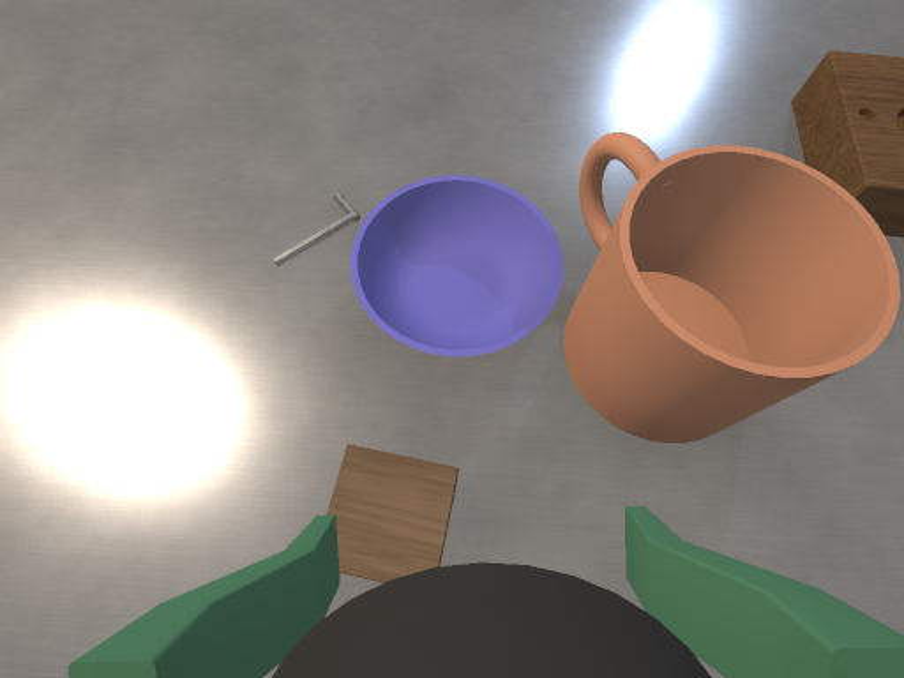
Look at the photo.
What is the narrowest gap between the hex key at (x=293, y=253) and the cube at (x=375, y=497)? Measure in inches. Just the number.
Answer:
4.1
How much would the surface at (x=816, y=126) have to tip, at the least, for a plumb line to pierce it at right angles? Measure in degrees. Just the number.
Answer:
90
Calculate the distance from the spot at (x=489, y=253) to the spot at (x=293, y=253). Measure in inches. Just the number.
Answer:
3.7
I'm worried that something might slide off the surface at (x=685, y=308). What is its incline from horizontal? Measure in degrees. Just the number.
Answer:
0
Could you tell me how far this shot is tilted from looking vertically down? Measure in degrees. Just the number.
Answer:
24
